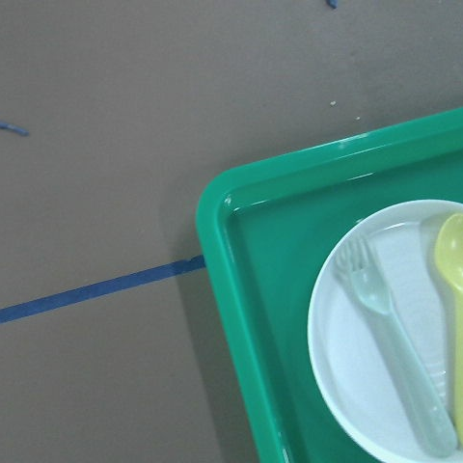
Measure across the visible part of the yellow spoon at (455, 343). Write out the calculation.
Actual size ≈ 15.1 cm
Endpoints: (455, 213), (455, 425)
Apparent size = 425 - 213 = 212 px
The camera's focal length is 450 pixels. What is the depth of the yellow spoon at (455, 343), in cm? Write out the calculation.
Distance from the camera = focal length × actual size / apparent size = 450 × 15.1 / 212 = 32.1 cm
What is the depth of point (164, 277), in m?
0.34
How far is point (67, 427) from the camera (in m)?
0.32
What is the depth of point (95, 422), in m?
0.32
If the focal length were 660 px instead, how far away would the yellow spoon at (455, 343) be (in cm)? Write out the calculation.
Distance from the camera = focal length × actual size / apparent size = 660 × 15.1 / 212 = 47.0 cm
